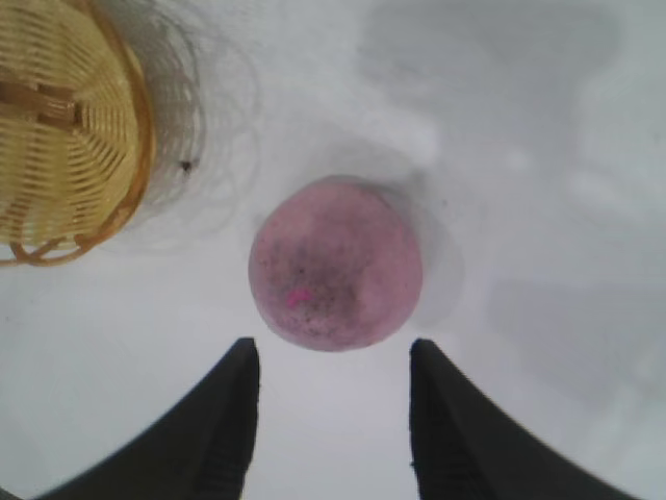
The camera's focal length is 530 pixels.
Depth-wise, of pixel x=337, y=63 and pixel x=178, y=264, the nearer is pixel x=337, y=63.
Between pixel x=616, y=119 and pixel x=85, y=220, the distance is 20.5 centimetres.
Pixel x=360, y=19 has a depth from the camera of 19.1 centimetres.
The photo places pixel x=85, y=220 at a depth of 22.5 centimetres.
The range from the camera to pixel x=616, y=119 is 17.8 centimetres.
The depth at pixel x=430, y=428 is 10.1 centimetres.
